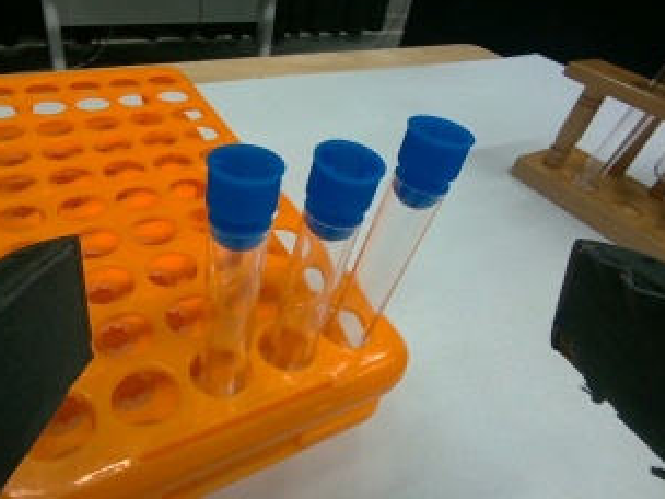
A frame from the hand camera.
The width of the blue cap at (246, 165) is 1.4 centimeters.
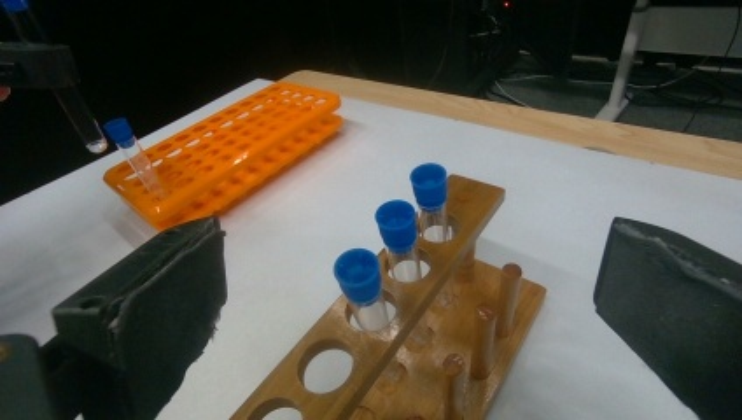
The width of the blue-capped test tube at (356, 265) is 1.3 centimeters.
